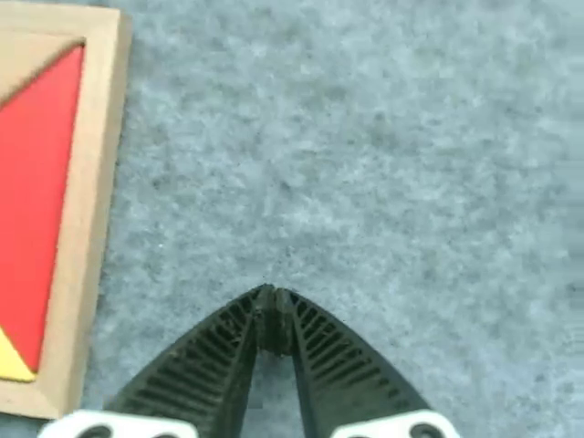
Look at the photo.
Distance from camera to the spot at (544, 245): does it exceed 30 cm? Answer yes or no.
No.
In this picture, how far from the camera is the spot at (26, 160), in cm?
12 cm.
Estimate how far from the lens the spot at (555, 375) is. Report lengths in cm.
12 cm.
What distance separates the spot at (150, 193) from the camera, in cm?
13 cm.
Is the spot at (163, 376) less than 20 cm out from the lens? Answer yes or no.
Yes.
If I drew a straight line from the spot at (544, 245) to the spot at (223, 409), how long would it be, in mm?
101 mm.
